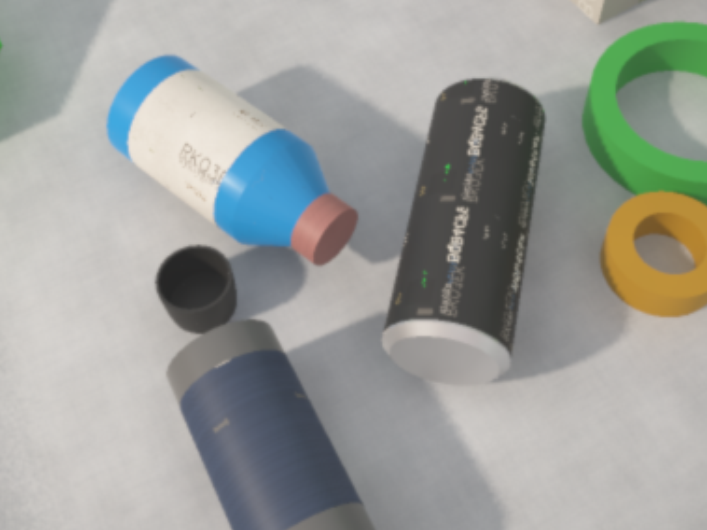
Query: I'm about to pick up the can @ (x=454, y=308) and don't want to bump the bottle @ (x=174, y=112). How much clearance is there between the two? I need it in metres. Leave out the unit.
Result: 0.023
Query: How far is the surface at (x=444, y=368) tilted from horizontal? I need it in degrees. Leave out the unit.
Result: 90
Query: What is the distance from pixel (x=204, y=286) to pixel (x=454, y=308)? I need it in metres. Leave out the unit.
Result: 0.127
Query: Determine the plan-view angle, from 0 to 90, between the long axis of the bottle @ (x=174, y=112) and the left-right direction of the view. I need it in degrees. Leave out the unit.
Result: 41
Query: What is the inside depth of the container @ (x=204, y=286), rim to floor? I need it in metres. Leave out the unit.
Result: 0.021
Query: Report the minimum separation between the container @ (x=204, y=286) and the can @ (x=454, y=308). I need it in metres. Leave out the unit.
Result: 0.070
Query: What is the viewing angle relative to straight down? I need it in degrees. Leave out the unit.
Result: 30
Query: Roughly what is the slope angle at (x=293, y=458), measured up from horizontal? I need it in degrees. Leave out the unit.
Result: 18
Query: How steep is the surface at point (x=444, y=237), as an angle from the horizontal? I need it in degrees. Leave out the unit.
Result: 17
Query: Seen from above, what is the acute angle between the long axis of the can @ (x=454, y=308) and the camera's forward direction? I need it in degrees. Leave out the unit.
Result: 17
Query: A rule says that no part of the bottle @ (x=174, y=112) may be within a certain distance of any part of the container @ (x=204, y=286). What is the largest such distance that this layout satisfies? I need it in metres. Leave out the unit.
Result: 0.009
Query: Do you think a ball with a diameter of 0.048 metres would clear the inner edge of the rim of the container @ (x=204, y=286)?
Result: no
